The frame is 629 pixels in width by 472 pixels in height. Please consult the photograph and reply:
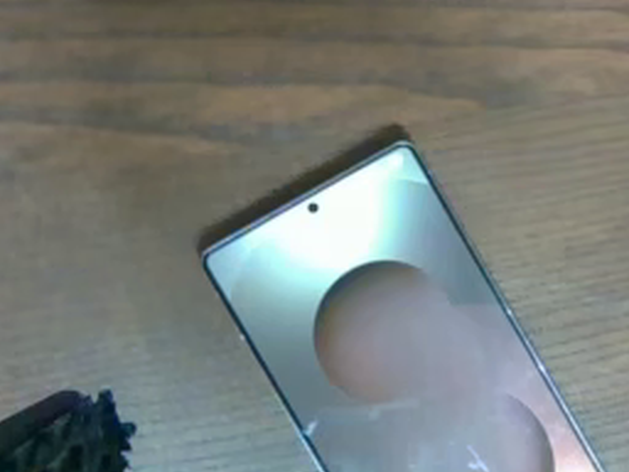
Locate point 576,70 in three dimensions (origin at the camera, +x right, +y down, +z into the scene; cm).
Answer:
(9.5, -6.0, 27.7)

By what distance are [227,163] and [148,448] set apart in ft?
0.295

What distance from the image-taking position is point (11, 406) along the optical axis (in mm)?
263

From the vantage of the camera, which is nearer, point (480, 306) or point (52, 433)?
point (52, 433)

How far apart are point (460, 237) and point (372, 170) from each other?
36mm

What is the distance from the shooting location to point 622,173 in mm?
276

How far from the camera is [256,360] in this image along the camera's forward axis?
0.876ft

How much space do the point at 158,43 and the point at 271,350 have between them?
10.5 cm

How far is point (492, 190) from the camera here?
0.274 m

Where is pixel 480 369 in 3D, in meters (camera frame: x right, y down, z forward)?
(0.055, 0.045, 0.266)

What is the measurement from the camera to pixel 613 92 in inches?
10.92

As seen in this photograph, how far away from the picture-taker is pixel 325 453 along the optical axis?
26.2 centimetres

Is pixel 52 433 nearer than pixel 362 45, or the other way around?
pixel 52 433

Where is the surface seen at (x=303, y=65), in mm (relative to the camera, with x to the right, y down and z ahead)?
(-3, -58, 272)

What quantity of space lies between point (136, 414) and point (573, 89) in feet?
0.591

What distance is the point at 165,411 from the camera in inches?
10.43

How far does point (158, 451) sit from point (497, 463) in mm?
107

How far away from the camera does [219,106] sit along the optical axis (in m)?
0.270

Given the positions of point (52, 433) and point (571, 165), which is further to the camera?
point (571, 165)

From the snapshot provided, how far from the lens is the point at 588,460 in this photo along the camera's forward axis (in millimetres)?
268

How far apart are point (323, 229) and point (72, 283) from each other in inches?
3.00
